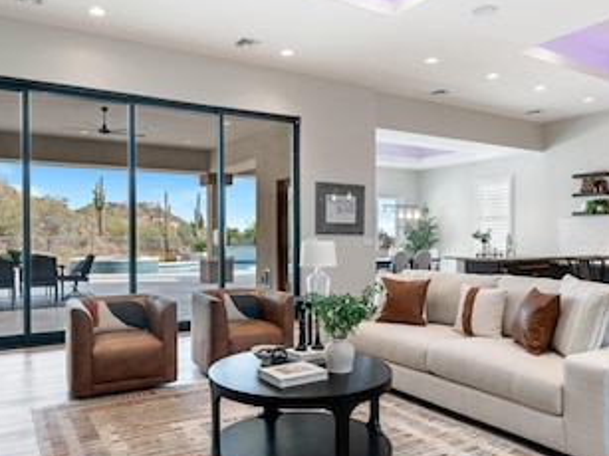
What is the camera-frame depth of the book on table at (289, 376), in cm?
274.0
